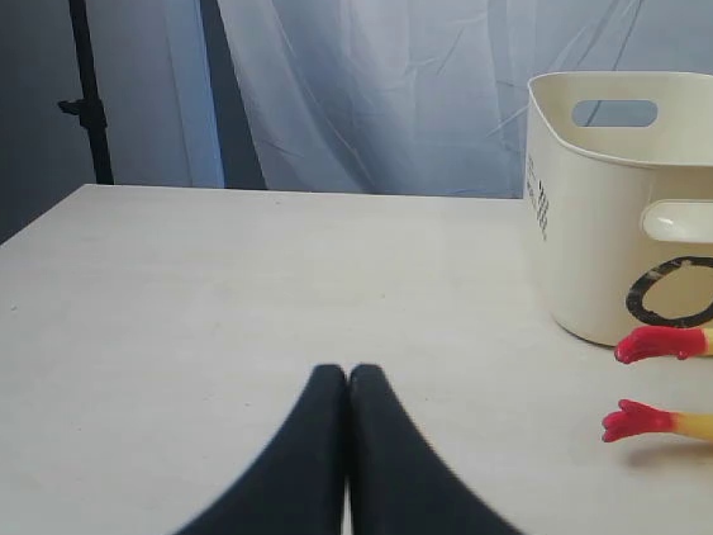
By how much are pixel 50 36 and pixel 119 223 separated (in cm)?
49.2

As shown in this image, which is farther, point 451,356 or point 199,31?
point 199,31

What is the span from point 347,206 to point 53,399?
1.170ft

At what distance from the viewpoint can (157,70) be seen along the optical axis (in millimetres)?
1065

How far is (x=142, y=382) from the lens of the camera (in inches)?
16.83

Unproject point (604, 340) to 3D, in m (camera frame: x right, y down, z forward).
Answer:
(0.175, 0.051, 0.448)

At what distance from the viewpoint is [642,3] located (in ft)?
2.30

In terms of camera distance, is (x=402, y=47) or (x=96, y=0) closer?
(x=402, y=47)

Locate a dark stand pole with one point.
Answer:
(85, 80)

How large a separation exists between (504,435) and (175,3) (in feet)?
2.85

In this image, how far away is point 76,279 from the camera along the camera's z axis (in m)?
0.55

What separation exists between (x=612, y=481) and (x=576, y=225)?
0.16 metres

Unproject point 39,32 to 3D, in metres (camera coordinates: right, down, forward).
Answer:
(-0.490, -0.363, 0.949)

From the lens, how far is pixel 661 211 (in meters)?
0.40

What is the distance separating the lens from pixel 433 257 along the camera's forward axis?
1.866ft

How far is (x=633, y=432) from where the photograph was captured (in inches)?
13.34

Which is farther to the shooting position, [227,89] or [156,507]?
[227,89]

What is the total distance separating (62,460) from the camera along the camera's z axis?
14.54 inches
